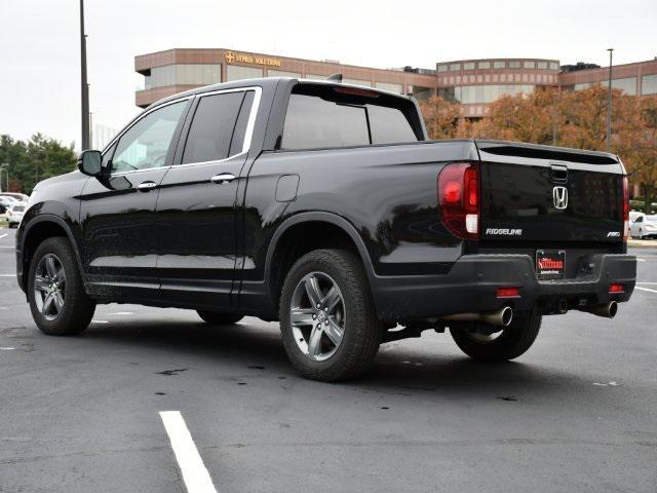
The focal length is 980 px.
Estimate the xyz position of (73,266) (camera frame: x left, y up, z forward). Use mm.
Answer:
(2193, -172, 8414)

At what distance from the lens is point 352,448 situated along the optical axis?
462 centimetres

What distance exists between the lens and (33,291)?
29.2 ft

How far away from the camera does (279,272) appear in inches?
264

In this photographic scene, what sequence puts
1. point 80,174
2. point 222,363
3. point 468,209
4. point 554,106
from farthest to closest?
point 554,106, point 80,174, point 222,363, point 468,209

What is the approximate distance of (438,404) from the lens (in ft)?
18.8

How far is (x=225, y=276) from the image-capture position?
6.94 meters

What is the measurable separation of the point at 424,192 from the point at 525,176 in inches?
25.8

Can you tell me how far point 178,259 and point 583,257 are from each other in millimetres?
2956

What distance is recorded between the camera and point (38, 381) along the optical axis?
6301mm

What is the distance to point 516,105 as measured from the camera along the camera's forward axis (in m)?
60.9

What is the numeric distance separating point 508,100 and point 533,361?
181ft

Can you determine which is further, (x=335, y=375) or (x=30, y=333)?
(x=30, y=333)

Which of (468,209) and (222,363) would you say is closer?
(468,209)

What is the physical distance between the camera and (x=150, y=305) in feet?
25.8

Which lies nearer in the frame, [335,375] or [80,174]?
[335,375]

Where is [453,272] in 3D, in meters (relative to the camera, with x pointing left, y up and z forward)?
(-0.71, -0.15, 5.57)

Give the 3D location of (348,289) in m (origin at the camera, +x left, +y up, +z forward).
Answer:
(-0.12, -0.26, 6.05)

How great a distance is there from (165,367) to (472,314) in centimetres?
240

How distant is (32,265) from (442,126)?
212 ft

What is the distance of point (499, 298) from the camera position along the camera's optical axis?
5.57 meters

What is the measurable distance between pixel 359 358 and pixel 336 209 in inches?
37.1

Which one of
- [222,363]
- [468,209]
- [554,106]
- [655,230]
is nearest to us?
[468,209]
